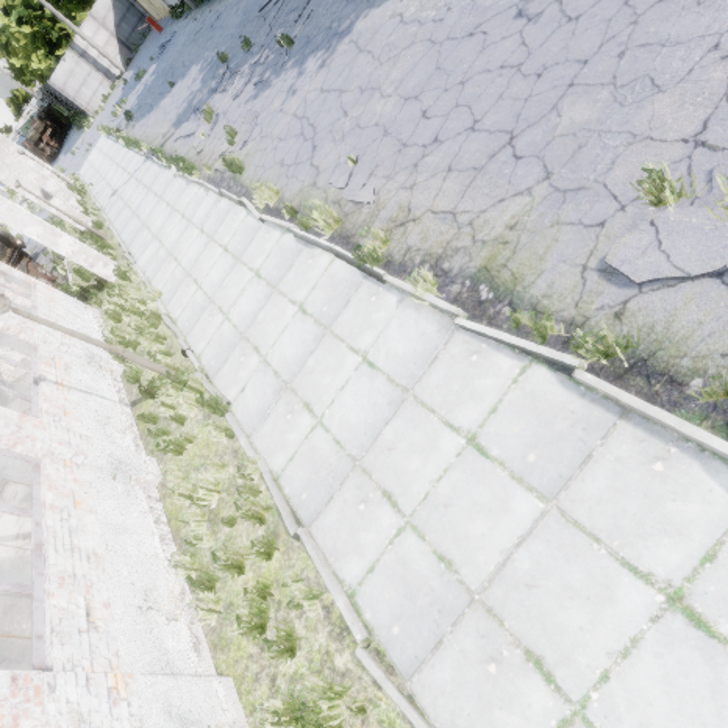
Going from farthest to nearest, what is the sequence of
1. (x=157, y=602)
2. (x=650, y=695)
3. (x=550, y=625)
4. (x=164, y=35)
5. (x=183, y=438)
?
(x=164, y=35)
(x=183, y=438)
(x=157, y=602)
(x=550, y=625)
(x=650, y=695)

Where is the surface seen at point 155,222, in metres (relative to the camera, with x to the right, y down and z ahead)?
(-6.58, -4.41, 15.44)

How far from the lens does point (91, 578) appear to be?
5703 mm

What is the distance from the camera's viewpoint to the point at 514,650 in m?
3.87

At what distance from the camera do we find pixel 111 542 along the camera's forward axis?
6.48 meters

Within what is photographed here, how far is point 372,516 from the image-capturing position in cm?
527

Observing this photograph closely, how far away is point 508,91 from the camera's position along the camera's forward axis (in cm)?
689

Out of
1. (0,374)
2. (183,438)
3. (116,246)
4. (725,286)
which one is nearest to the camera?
(725,286)

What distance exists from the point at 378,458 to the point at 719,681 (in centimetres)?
328

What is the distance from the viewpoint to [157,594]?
619 cm

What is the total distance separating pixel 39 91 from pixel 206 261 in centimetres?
5719

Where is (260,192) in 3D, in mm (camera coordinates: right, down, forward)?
(-2173, -3510, 10310)

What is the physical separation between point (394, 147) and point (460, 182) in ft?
6.36

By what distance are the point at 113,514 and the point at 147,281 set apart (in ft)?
25.6

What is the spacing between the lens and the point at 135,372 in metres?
10.8

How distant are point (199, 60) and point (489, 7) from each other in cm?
1775

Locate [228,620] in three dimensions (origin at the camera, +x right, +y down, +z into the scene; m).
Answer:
(-1.67, 3.16, 5.94)

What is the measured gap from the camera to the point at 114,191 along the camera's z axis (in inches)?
860

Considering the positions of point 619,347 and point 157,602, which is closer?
point 619,347

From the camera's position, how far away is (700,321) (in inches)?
161

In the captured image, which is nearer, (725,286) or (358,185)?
(725,286)

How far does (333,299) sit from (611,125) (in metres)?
3.92
